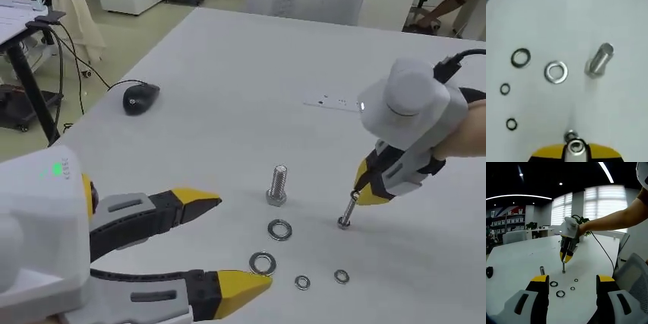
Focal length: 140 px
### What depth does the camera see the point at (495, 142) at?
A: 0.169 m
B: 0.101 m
A

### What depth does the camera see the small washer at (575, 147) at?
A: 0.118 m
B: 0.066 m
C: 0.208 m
A

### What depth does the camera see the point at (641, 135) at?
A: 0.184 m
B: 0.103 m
A

